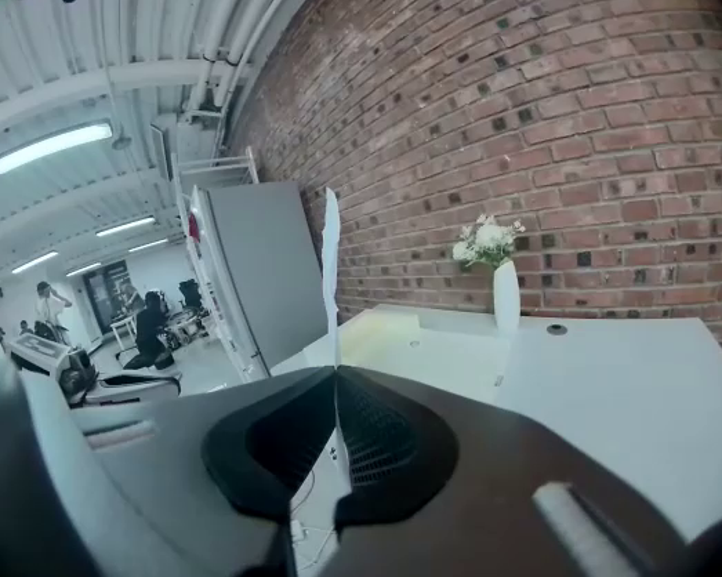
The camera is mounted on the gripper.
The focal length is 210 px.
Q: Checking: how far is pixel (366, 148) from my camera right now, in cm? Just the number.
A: 76.3
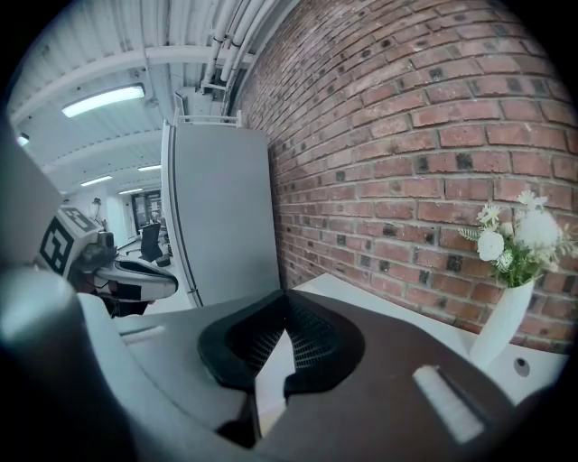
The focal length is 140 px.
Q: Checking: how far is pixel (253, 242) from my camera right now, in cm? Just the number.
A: 75.1
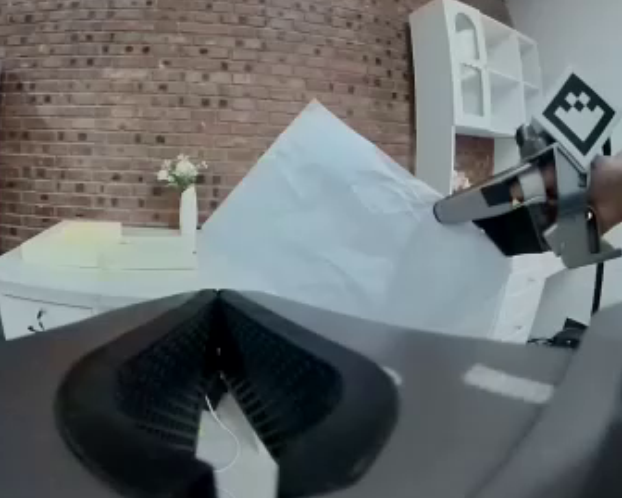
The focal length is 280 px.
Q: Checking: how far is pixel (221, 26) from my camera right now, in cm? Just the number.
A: 95.2
